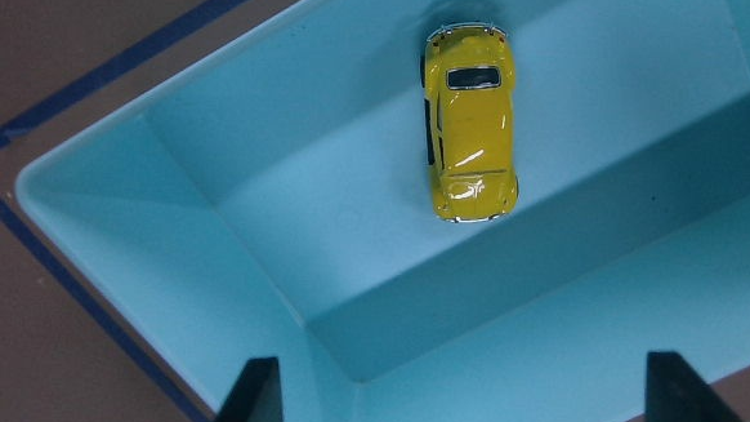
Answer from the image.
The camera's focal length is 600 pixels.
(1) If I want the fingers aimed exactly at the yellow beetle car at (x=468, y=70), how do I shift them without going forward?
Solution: Right 13 millimetres, then up 82 millimetres
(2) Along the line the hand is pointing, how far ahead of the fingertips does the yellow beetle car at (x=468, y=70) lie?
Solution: 138 millimetres
